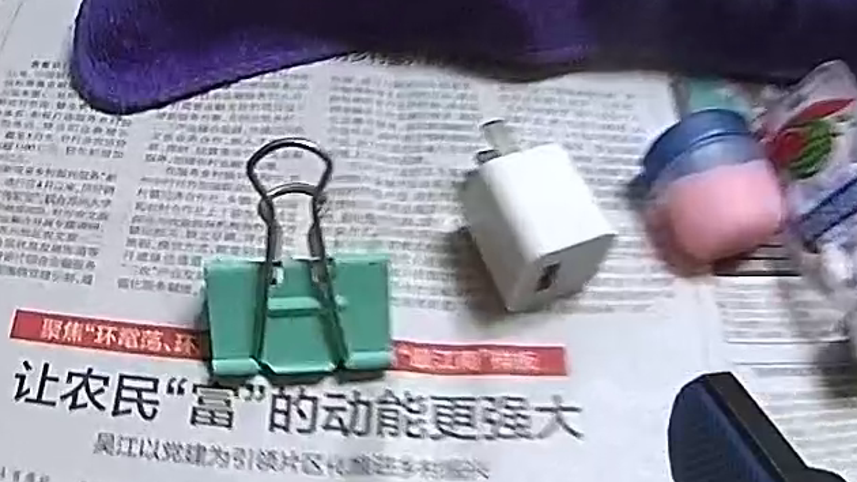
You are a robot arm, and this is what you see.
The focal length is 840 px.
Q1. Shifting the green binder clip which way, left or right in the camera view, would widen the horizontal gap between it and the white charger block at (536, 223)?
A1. left

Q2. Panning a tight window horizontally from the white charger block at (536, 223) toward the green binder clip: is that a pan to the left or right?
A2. left

